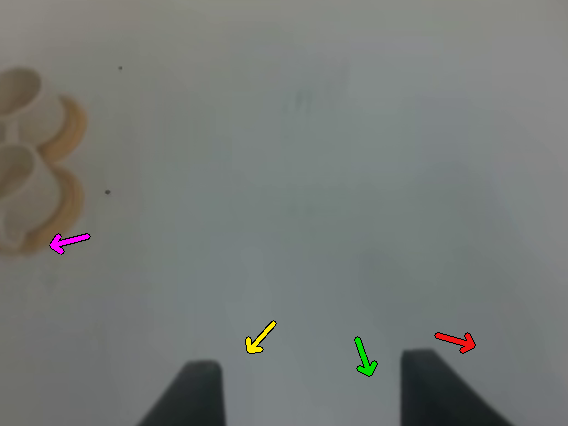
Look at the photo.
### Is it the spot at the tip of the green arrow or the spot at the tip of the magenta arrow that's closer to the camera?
The spot at the tip of the green arrow is closer to the camera.

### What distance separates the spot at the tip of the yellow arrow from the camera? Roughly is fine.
I'd estimate 40 cm.

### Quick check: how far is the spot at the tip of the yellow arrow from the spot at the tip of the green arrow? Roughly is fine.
That's roughly 7 cm.

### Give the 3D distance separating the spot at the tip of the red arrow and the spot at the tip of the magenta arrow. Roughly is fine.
Close to 29 cm.

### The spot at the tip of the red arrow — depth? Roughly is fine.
Looks like 39 cm.

